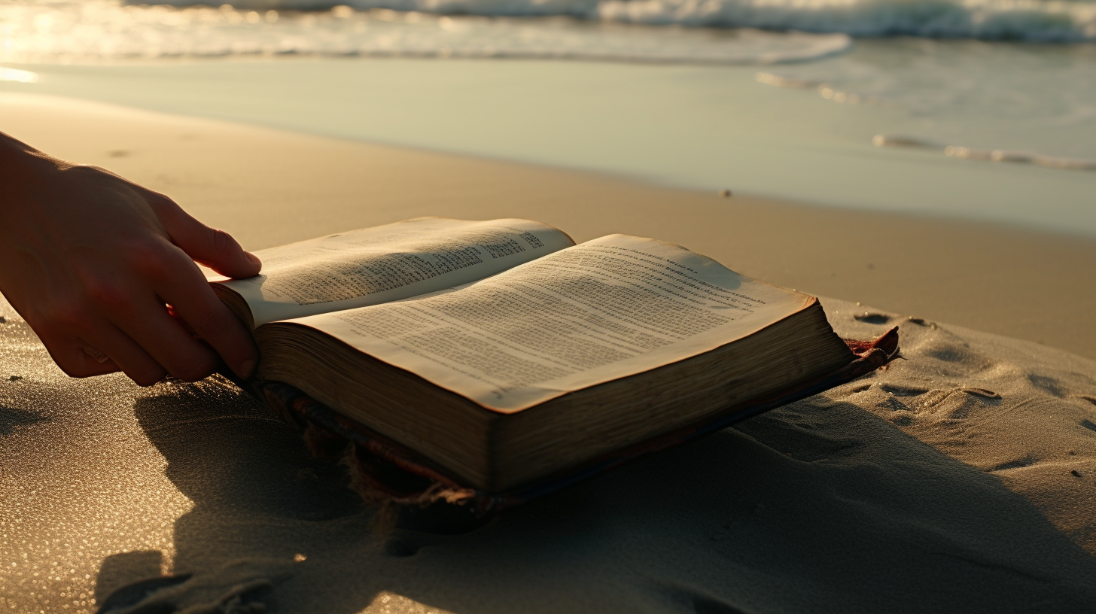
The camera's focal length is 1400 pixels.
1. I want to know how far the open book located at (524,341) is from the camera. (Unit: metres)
The open book located at (524,341) has a depth from the camera of 0.622 metres.
